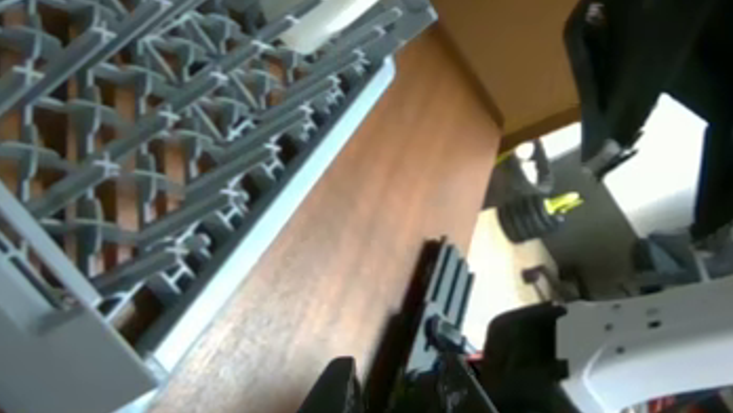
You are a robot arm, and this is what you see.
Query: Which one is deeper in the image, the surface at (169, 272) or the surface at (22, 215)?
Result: The surface at (169, 272).
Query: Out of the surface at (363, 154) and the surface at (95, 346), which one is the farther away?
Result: The surface at (363, 154).
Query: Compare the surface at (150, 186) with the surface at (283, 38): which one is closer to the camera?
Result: The surface at (150, 186).
